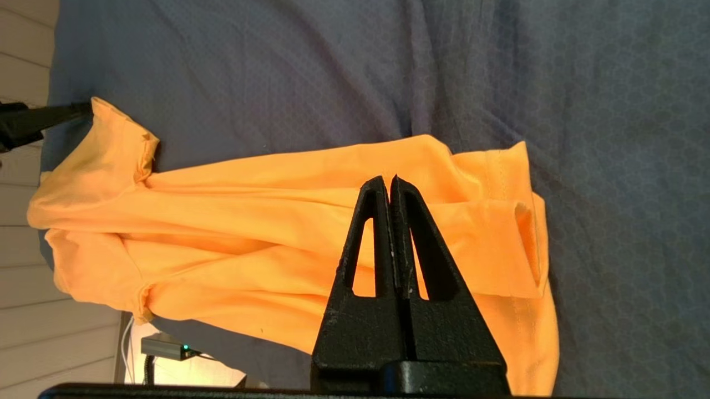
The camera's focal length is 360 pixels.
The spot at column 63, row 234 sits 465 millimeters from the camera.
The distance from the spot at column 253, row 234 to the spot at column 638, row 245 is 269 millimeters.
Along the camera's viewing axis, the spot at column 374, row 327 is 77 millimeters out.
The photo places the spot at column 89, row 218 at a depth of 431 millimeters.
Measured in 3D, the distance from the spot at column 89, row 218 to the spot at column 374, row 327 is 483 millimeters.
